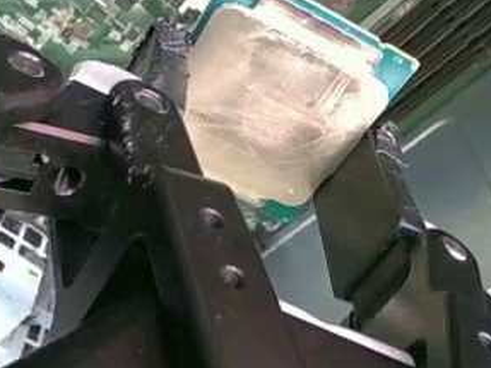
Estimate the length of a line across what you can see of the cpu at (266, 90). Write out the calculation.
Actual size ~ 4.2 cm
Edge pixels: (190, 44), (355, 145)
Size in pixels = sqrt((355 - 190)**2 + (145 - 44)**2) = 193 px
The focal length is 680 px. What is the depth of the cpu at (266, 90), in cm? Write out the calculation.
Distance = focal length * actual size / size in pixels = 680 * 4.2 / 193 = 14.8 cm
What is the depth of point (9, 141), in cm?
10.0
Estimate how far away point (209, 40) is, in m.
0.135
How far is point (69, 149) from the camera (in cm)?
10.4
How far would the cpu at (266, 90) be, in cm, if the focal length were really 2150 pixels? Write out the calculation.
Distance = focal length * actual size / size in pixels = 2150 * 4.2 / 193 = 46.8 cm
